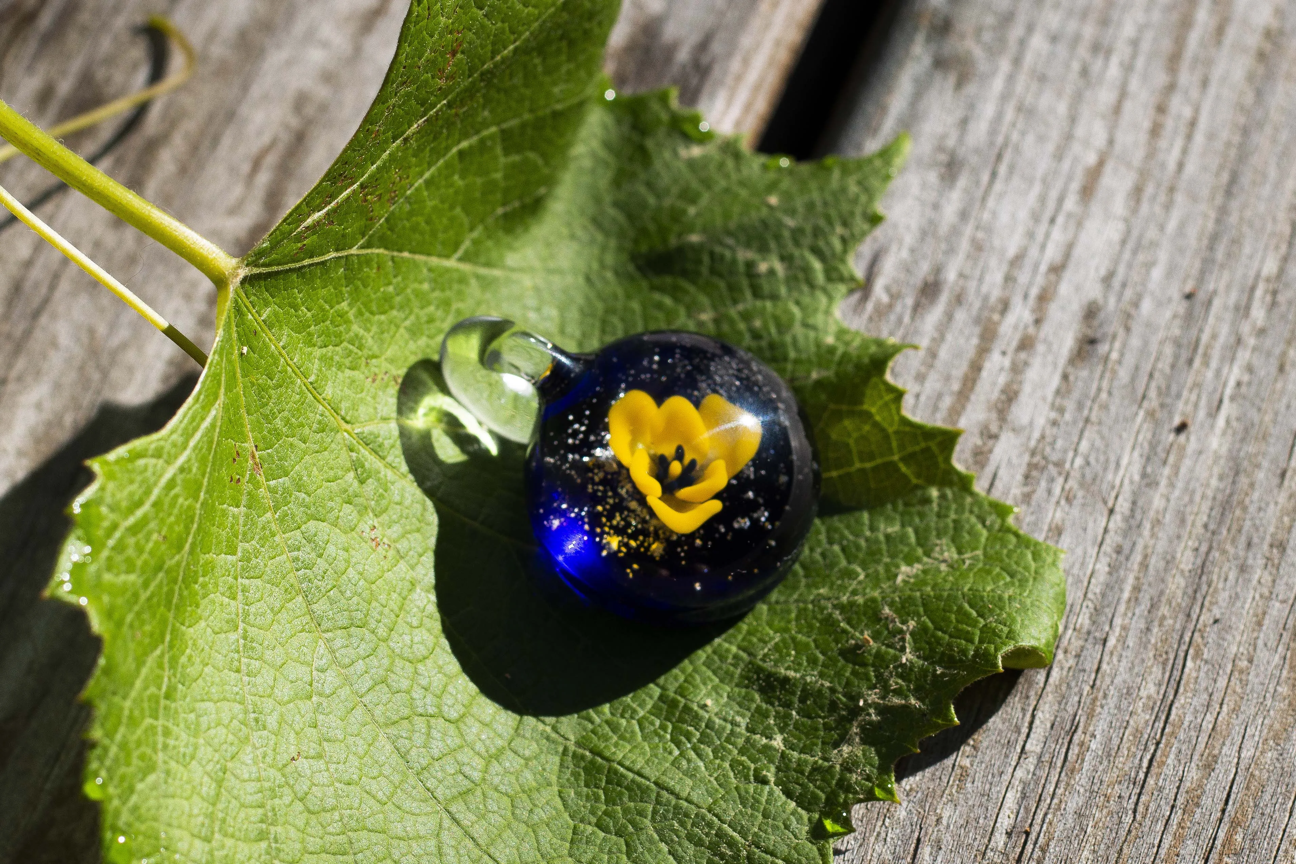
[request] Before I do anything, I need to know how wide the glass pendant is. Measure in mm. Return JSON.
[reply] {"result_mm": 24}
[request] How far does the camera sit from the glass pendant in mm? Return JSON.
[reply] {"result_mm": 98}
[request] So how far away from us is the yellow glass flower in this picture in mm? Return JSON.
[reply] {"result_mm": 98}
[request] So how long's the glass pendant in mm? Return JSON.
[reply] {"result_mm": 34}
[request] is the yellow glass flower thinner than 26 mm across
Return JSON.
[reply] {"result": true}
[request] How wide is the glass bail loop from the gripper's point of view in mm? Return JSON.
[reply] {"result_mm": 10}
